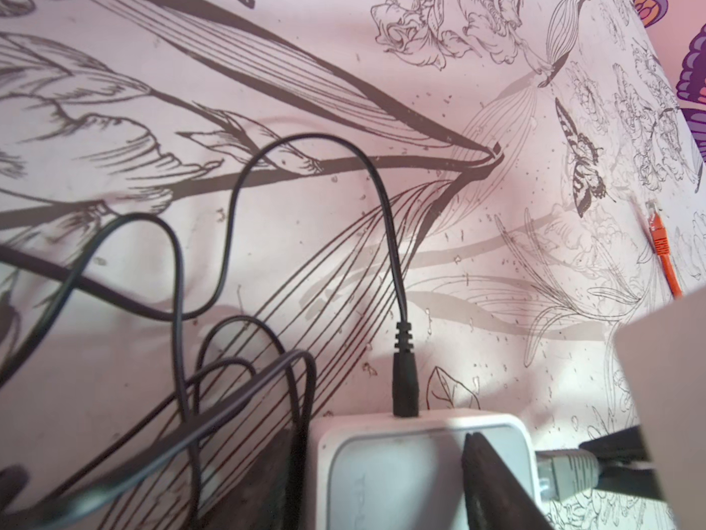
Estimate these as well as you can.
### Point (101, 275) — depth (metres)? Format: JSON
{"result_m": 0.092}

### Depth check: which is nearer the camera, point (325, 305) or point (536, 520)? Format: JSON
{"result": "point (536, 520)"}

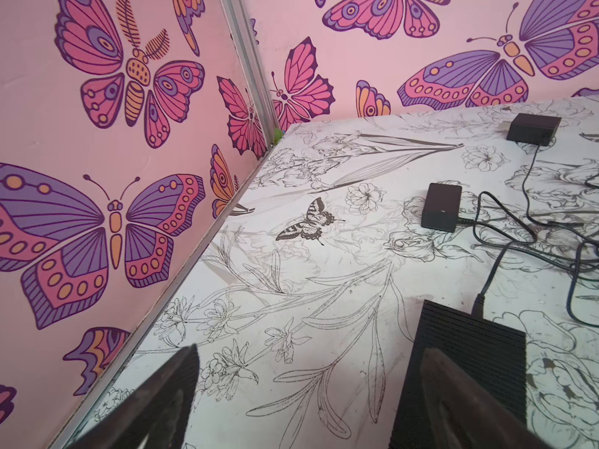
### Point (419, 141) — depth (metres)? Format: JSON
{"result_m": 0.412}

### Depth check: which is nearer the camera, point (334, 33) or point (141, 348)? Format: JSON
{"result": "point (141, 348)"}

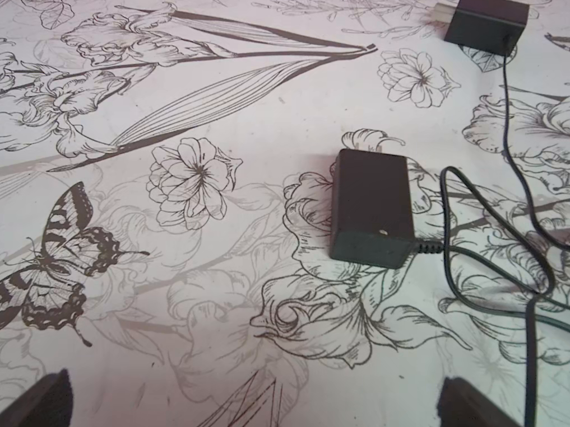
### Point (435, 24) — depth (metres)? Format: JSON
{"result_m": 0.321}

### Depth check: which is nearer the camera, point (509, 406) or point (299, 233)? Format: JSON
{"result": "point (509, 406)"}

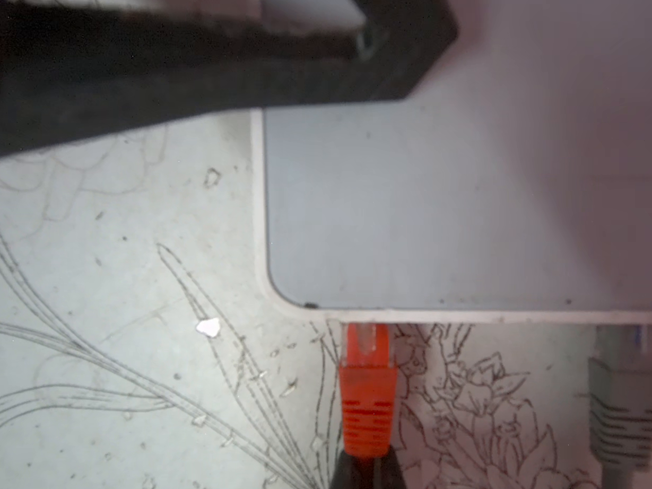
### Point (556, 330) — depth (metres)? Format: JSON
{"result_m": 0.086}

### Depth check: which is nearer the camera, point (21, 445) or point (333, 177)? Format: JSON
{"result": "point (333, 177)"}

